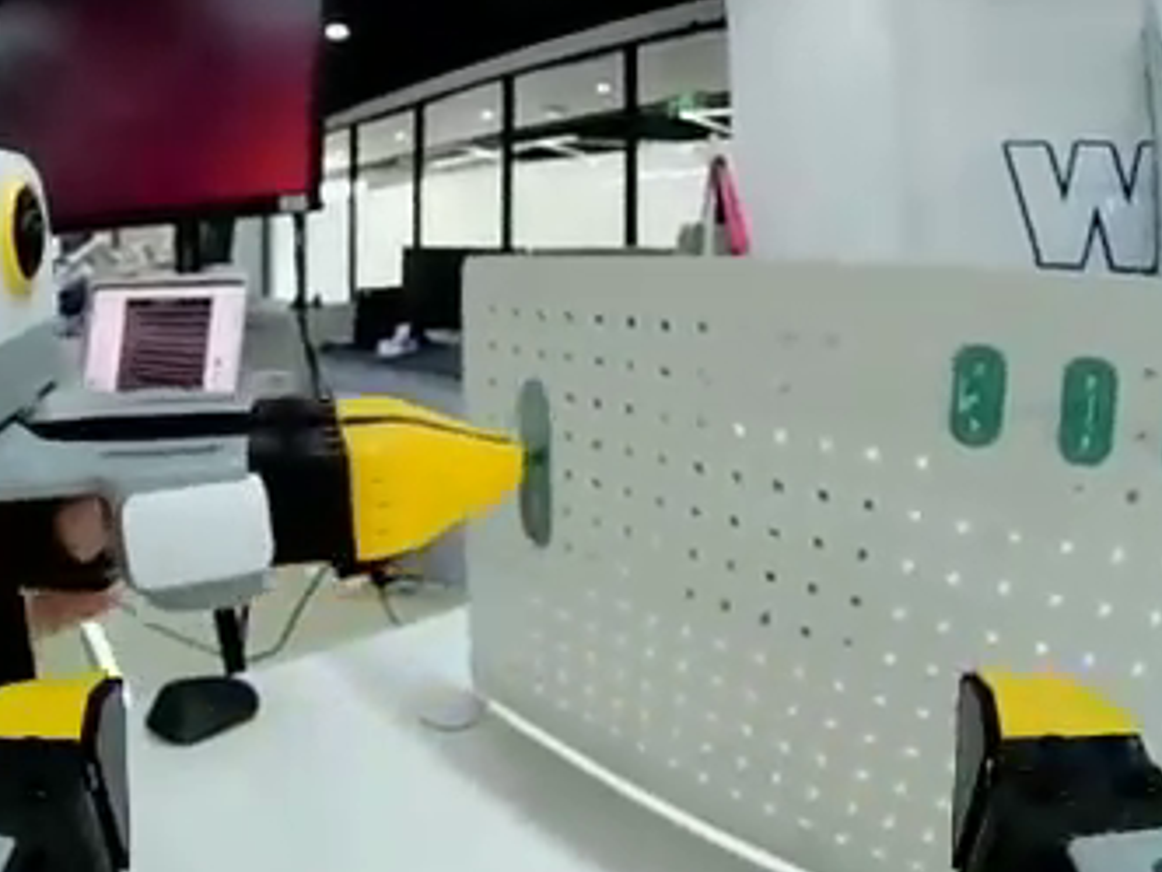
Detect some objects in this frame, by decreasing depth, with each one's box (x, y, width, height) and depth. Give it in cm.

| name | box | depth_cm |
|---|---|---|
| computer monitor | [402, 245, 88, 88] | 306.7 |
| computer monitor | [84, 277, 164, 119] | 82.1 |
| black computer mouse | [147, 676, 112, 70] | 49.5 |

